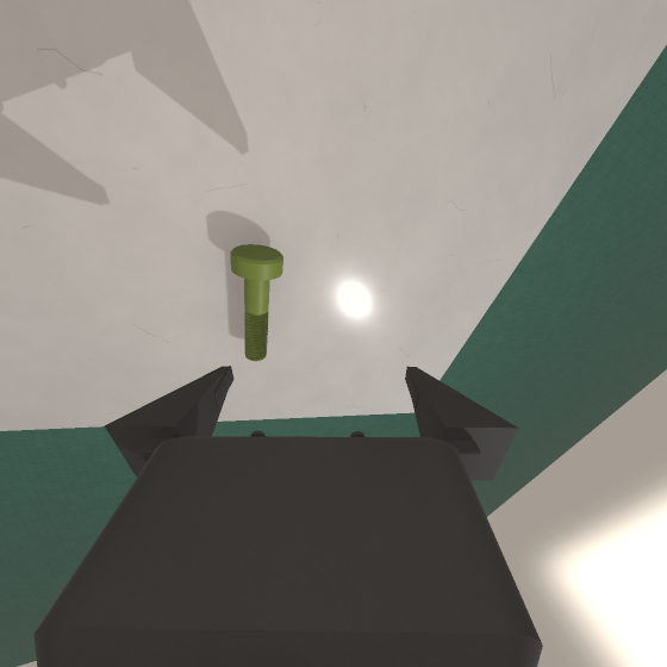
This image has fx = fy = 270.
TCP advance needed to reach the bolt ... 76 mm
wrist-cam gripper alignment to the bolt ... 52 mm to the left, 17 mm up
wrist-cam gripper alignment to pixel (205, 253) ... 91 mm to the left, 43 mm up
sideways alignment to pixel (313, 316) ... 13 mm to the left
